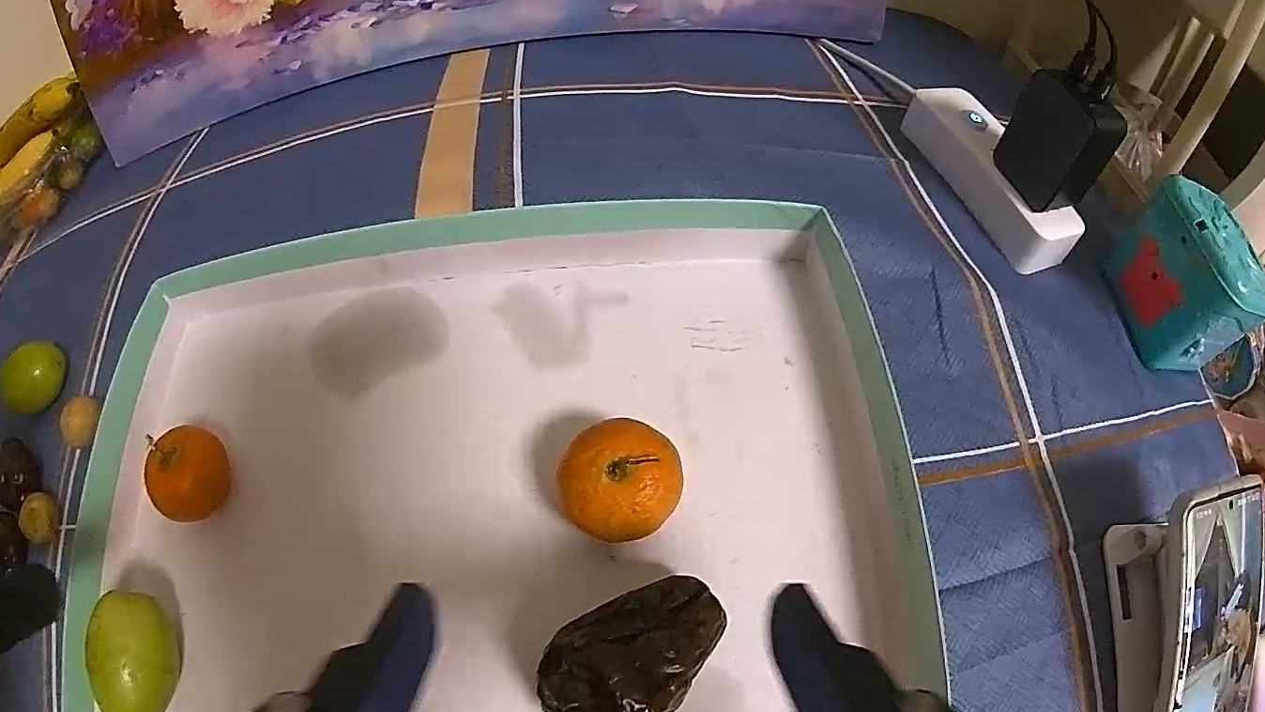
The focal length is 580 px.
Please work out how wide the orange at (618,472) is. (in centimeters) 3.4 cm
